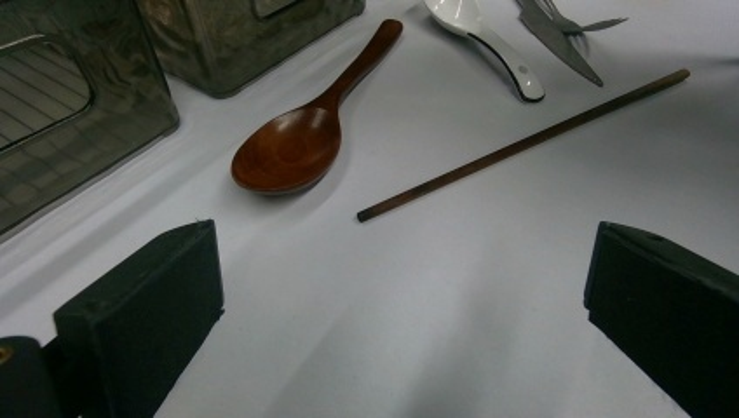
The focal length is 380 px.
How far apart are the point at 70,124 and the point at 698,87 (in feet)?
1.150

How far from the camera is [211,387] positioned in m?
0.120

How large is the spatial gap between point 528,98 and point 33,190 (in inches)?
9.66

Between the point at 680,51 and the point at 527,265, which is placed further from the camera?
the point at 680,51

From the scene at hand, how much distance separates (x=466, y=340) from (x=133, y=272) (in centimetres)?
10.8

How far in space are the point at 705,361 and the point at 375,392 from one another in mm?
87

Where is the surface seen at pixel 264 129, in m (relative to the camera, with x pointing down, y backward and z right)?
(-0.037, -0.178, -0.050)

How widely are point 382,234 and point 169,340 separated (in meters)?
0.100

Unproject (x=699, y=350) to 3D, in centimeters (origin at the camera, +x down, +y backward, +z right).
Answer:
(2.3, -6.2, 5.4)

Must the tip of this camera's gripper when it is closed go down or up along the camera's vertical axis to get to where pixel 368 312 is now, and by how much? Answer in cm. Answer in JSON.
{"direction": "down", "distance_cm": 3.1}

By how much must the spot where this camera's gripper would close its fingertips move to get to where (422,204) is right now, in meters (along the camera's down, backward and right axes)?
(-0.009, -0.058, 0.014)

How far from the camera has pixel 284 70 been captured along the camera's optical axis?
23.2 centimetres

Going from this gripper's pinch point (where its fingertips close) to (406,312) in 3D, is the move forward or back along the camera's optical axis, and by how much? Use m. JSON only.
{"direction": "forward", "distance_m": 0.026}

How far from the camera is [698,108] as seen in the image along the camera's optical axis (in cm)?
23.1

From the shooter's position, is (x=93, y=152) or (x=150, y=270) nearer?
(x=150, y=270)

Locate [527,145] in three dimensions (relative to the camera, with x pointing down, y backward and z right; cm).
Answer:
(-3.4, -20.0, 8.3)

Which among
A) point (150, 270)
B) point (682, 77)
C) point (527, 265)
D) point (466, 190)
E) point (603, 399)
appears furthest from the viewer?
point (682, 77)

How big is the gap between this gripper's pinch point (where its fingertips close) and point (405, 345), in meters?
0.044

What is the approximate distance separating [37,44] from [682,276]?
0.194 m

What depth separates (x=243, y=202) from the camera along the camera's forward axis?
167 millimetres

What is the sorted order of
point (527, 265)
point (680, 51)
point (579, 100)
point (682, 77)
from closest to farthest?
point (527, 265), point (579, 100), point (682, 77), point (680, 51)

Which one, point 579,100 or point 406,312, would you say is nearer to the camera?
point 406,312

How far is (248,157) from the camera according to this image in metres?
0.166

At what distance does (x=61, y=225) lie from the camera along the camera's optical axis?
0.155m

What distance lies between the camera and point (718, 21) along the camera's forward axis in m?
0.307

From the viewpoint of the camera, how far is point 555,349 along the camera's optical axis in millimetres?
134

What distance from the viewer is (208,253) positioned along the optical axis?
0.078m
